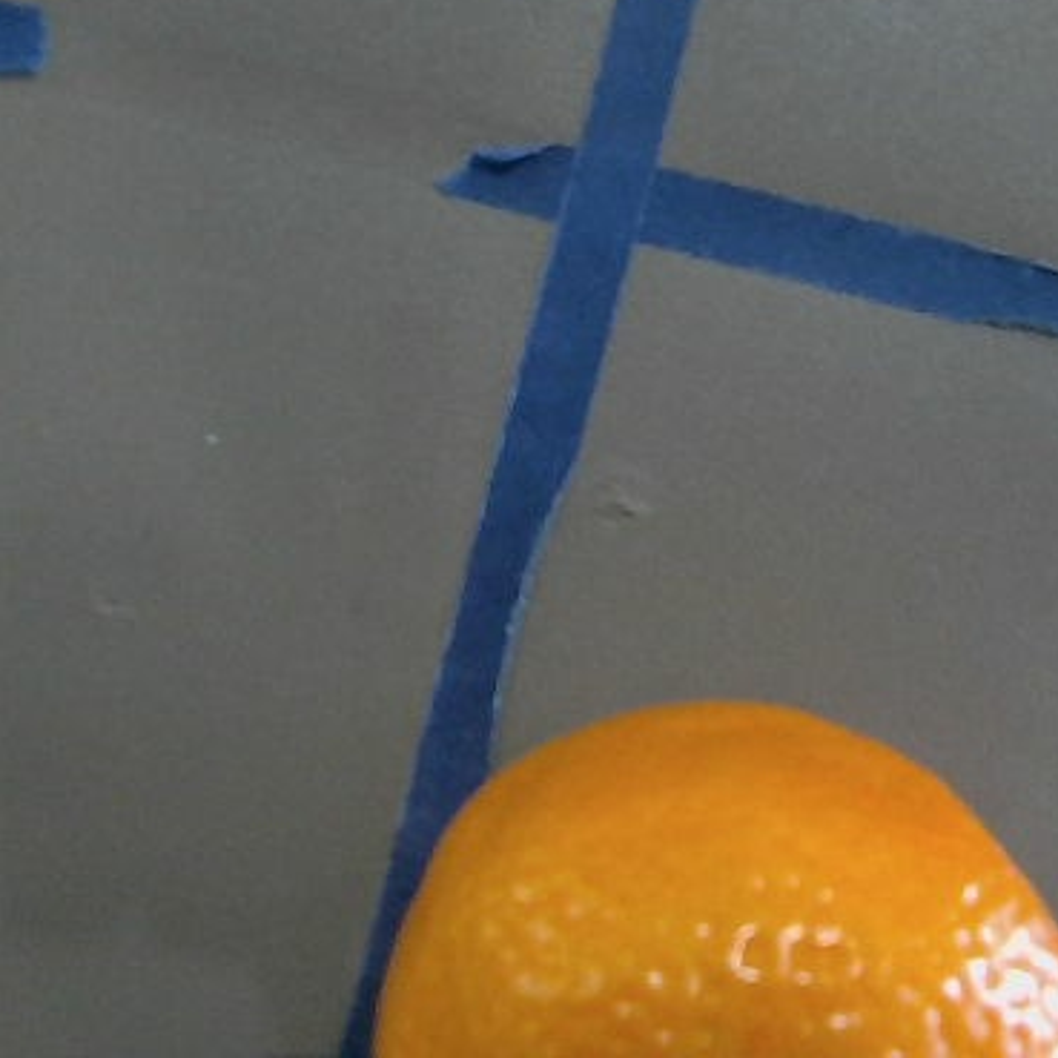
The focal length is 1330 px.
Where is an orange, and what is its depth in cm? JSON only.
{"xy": [695, 878], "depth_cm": 11.6}
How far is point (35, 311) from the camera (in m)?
0.165
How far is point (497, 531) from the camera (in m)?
0.165
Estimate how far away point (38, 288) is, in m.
0.165
